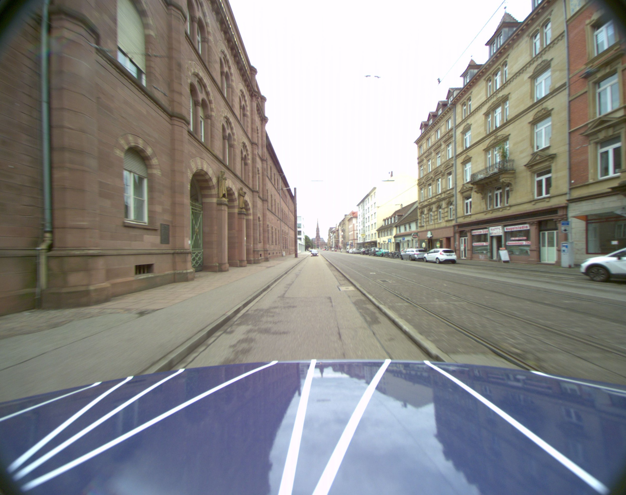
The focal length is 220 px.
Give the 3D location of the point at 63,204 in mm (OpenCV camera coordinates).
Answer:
(-6114, -1105, 5365)

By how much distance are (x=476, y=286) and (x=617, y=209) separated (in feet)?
36.2

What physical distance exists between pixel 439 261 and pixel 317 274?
13852mm

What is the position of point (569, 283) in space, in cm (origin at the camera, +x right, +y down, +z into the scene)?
(1019, 134, 878)

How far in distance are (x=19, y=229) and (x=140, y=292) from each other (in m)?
3.28

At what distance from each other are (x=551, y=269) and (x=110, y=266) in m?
21.6

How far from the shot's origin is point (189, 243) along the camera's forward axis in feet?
34.7

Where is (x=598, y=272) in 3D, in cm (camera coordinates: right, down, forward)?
(1182, 93, 916)

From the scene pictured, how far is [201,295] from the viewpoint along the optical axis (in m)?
7.69

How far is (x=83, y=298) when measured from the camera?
17.9 feet

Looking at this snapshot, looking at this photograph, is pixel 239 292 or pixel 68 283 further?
pixel 239 292

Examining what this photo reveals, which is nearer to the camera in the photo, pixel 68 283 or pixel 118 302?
pixel 68 283

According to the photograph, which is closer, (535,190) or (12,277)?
(12,277)

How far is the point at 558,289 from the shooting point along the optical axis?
7.54 m

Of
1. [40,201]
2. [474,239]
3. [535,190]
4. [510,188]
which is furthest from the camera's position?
[474,239]

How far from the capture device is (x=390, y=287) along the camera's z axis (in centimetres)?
843

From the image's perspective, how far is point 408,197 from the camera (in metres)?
59.0

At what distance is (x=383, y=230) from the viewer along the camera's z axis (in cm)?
5411

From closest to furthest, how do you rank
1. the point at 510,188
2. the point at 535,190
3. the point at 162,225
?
the point at 162,225
the point at 535,190
the point at 510,188

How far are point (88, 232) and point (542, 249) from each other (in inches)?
985

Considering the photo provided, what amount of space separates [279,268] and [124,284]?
37.1 feet

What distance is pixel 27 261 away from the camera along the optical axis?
5.18 m

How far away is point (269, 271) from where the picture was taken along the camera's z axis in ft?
52.0
